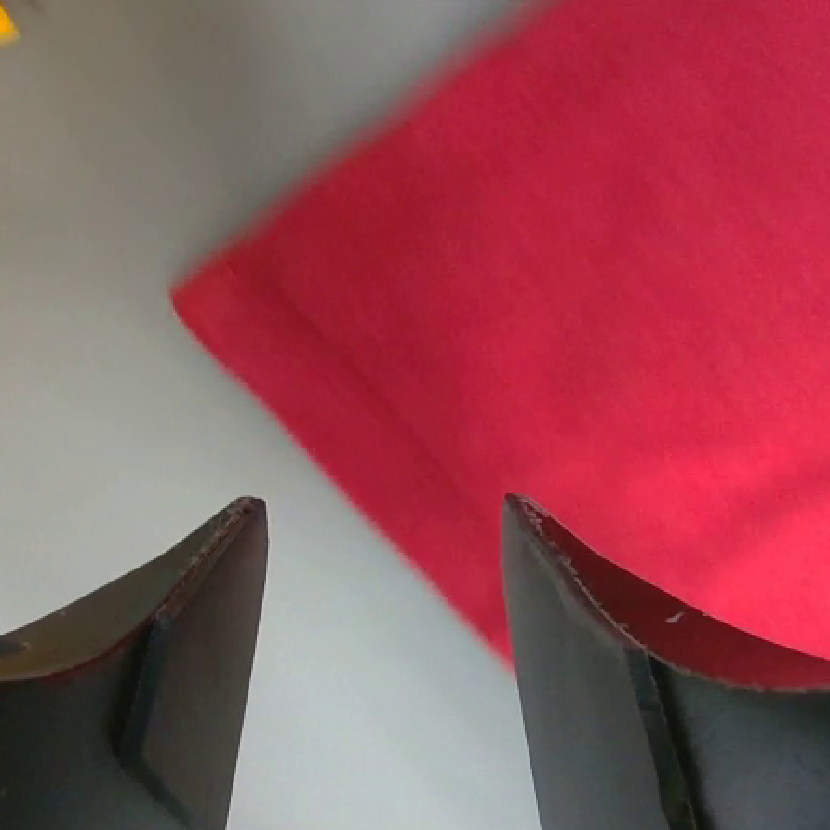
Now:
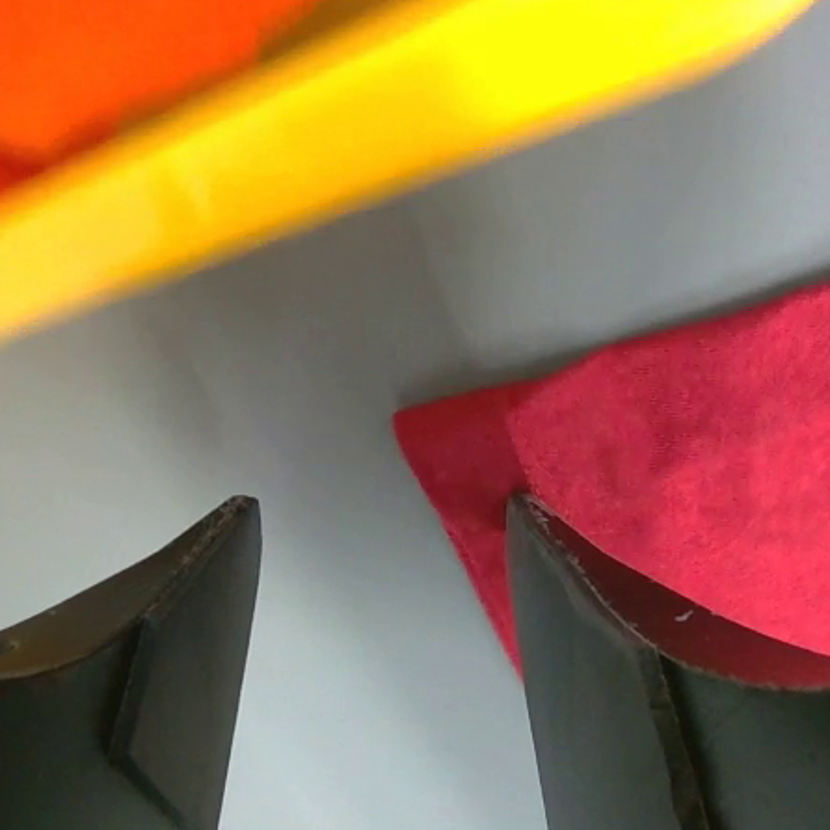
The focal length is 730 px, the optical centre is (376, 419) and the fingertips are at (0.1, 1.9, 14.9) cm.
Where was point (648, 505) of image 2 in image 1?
[421, 340]
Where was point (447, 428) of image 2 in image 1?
[224, 295]
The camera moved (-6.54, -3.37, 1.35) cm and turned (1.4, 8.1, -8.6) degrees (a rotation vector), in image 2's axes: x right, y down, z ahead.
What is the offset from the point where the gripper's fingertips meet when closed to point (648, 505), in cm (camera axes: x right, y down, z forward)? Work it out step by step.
Match in image 1: (421, 340)
Lens distortion: small
Corrected for the turn = (421, 340) rotated by (-1.4, -8.1, 8.6) degrees = (328, 358)
Shift in x = 328 - 648 = -320 px
Pixels from centre = 328 - 376 = -48 px
Depth = (focal length * move right - pixels from centre * move ahead) / shift = (730 * (-6.54) - (-48) * 1.35) / (-320) = (-4774.2 - (-64.8)) / (-320) = -4709.4 / (-320) = 14.7 cm
Right of the camera = (x - centre x) * depth / focal length = (648 - 376) * 14.7 / 730 = 5.5 cm
Down from the camera = (y - centre y) * depth / focal length = (505 - 419) * 14.7 / 730 = 1.7 cm
From the fingertips = (right, down, depth) - fingertips = (5.5, 1.7, 14.7) - (0.1, 1.9, 14.9) = (5.4, -0.2, -0.2) cm
Would closing now pinch that exact spot? no
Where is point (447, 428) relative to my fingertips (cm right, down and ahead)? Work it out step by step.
Match in image 1: (224, 295)
Lens distortion: small
Corrected for the turn = (224, 295) rotated by (-1.4, -8.1, 8.6) degrees = (134, 279)
Shift in x = 134 - 447 = -313 px
Pixels from centre = 134 - 376 = -242 px
Depth = (focal length * move right - pixels from centre * move ahead) / shift = (730 * (-6.54) - (-242) * 1.35) / (-313) = (-4774.2 - (-326.7)) / (-313) = -4447.5 / (-313) = 14.2 cm
Right of the camera = (x - centre x) * depth / focal length = (447 - 376) * 14.2 / 730 = 1.4 cm
Down from the camera = (y - centre y) * depth / focal length = (428 - 419) * 14.2 / 730 = 0.2 cm
From the fingertips = (right, down, depth) - fingertips = (1.4, 0.2, 14.2) - (0.1, 1.9, 14.9) = (1.3, -1.7, -0.7) cm
Would closing now pinch that exact spot? maybe
